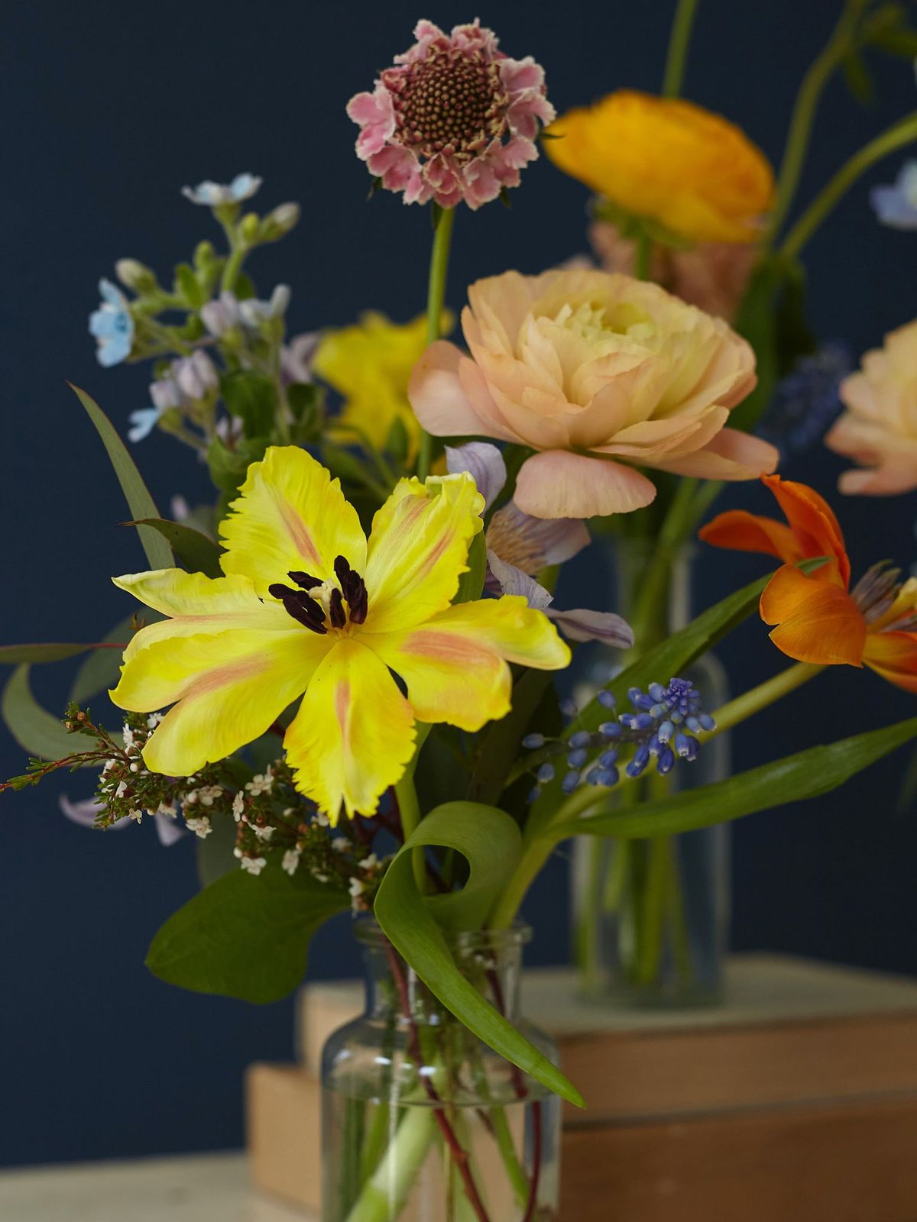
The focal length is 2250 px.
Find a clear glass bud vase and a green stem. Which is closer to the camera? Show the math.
Clear glass bud vase: pixel (656, 877), depth ≈ 78.4 cm
Green stem: pixel (437, 311), depth ≈ 58.1 cm
Comparison: 58.1 < 78.4
Closer: green stem
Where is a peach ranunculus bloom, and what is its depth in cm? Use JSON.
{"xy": [592, 390], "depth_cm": 53.3}
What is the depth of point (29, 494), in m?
0.983
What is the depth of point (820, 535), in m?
0.540
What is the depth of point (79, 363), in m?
0.988
